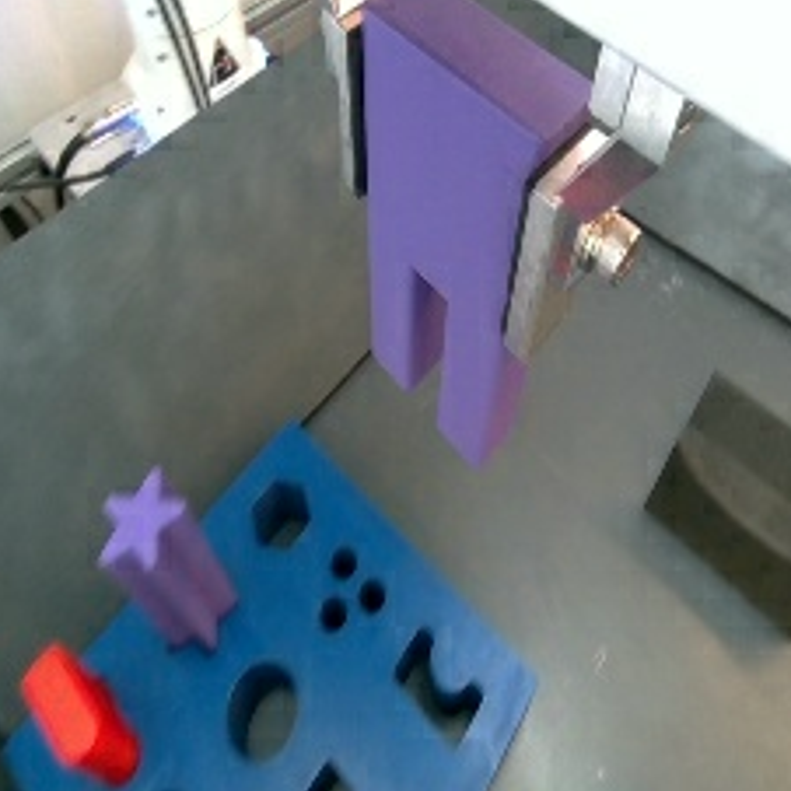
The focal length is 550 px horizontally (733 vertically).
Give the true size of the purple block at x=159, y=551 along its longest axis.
It comes to about 10cm.

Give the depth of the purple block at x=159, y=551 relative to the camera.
About 28cm.

